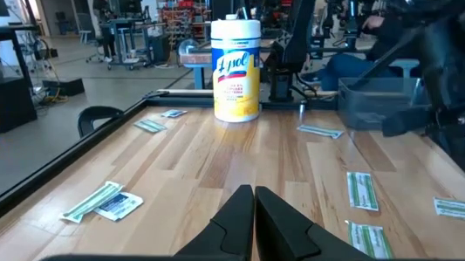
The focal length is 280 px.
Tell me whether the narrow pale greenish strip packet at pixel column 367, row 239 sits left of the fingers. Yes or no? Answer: No.
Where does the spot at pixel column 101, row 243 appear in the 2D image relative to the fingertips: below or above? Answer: Below.
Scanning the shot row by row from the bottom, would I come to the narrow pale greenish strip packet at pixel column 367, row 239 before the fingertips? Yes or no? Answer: Yes.
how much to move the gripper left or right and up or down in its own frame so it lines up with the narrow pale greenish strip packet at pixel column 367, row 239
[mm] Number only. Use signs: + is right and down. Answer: (141, 142)
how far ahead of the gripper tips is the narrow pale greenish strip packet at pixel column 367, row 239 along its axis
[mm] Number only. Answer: 165
